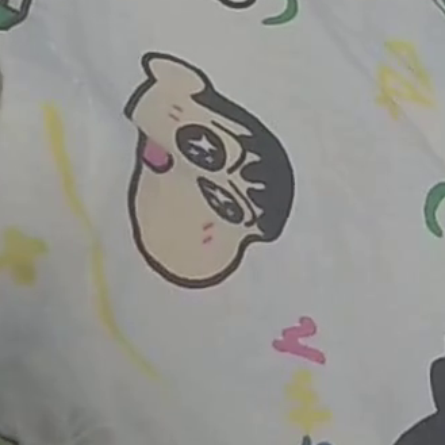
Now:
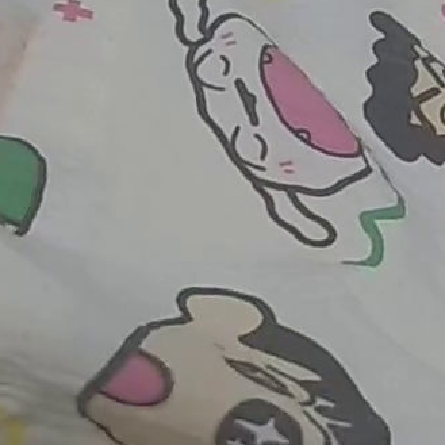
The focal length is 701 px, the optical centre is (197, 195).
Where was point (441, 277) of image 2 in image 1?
[340, 28]
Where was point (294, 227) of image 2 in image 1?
out of view
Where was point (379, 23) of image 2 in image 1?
out of view
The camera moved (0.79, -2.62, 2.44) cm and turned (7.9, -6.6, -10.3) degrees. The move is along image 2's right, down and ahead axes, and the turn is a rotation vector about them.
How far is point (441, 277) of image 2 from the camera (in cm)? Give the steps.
In image 1: (340, 28)
Lens distortion: too large to triangulate
Estimated depth ≈ 14.0 cm
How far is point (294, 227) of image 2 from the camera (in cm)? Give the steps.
In image 1: out of view, so can't triangulate
Estimated depth ≈ 12.7 cm
